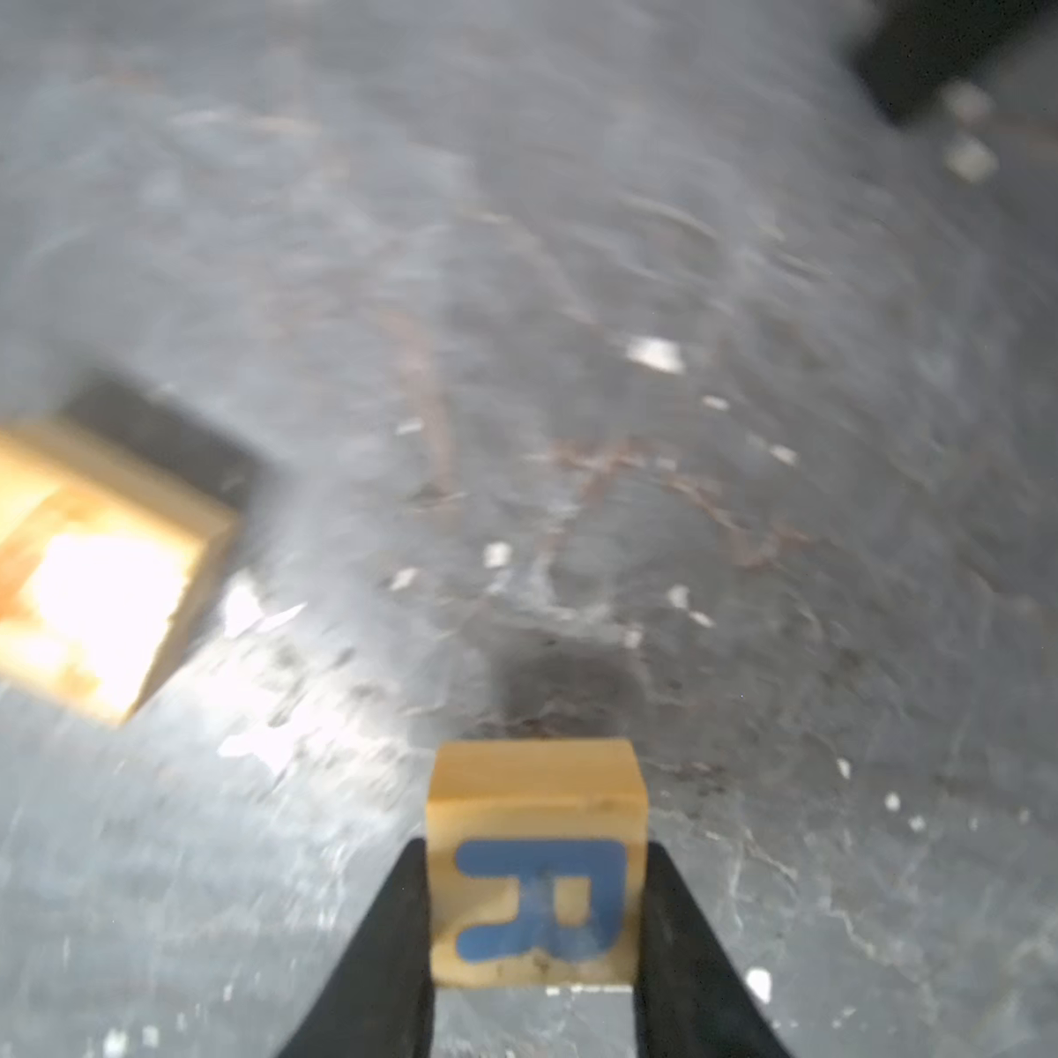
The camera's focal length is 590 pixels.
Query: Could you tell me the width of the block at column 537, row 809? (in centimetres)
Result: 3.0 centimeters
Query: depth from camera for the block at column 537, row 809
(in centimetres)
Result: 8.0 centimeters
